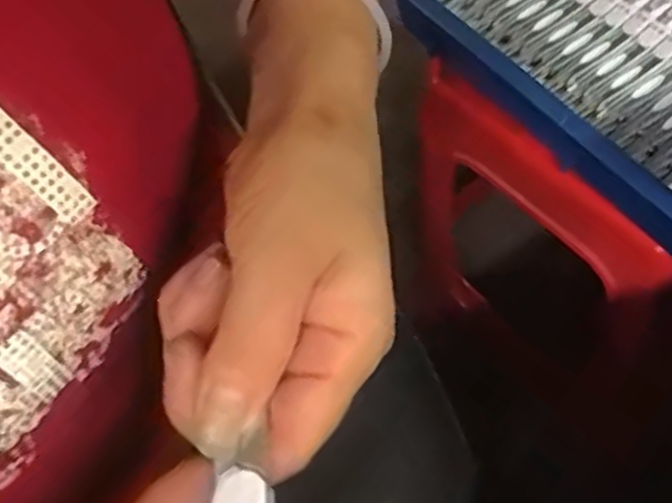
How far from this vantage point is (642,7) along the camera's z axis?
0.465 metres

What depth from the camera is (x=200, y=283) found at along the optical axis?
0.769 feet

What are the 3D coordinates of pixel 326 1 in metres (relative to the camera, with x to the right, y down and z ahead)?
(-0.003, -0.099, 0.276)

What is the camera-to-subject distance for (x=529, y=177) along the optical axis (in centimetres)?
51.3

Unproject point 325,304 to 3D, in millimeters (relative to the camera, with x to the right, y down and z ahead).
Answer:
(-1, 15, 220)

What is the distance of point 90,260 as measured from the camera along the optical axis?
0.229 m

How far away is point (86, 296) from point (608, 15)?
404 mm

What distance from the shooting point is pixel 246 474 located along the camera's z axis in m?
0.215

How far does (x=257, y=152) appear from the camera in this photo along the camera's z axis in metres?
0.229

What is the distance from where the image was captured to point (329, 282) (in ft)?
0.720

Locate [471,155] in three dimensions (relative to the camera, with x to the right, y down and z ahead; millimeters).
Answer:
(112, -78, 564)

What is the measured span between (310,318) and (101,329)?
66 millimetres

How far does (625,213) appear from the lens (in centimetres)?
44.1

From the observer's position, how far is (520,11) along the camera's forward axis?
503 mm

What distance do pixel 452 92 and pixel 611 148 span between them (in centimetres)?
17.4

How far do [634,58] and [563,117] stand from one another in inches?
4.00
